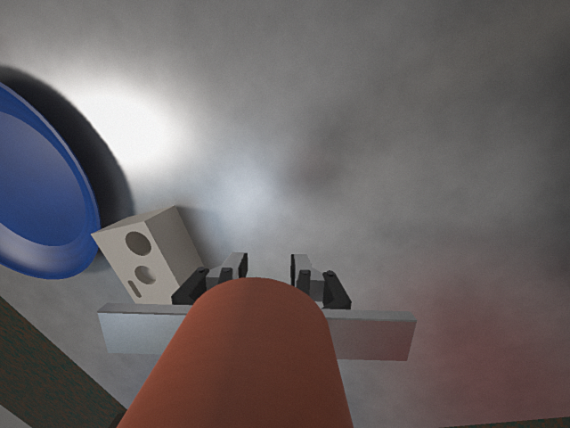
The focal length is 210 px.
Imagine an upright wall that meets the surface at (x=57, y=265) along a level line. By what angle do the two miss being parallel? 62 deg
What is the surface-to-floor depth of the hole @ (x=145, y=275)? 0.009 metres
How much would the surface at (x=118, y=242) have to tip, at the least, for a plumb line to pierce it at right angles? 0 deg
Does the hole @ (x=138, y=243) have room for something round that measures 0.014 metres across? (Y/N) Y
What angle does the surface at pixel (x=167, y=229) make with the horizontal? 90 deg
